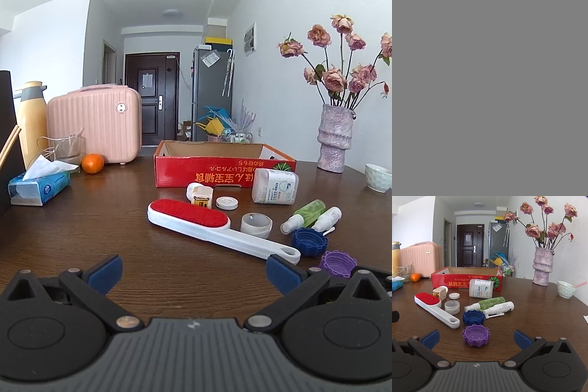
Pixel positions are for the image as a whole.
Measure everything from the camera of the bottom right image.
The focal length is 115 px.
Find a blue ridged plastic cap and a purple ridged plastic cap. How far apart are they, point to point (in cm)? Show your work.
Blue ridged plastic cap: pixel (473, 317), depth ≈ 28.4 cm
Purple ridged plastic cap: pixel (476, 335), depth ≈ 22.5 cm
Offset across the image ≈ 3.0 cm
Depth offset = 28.4 − 22.5 = 5.9 cm
Straight-line distance = √(offset across the image² + depth offset²) = √(3.0² + 5.9²) = 6.6 cm
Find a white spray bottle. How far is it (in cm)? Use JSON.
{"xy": [499, 308], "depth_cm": 30.9}
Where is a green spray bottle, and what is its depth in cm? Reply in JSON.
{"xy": [489, 304], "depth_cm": 32.8}
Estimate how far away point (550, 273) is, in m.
0.81
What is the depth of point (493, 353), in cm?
19.9
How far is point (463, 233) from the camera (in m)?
4.14
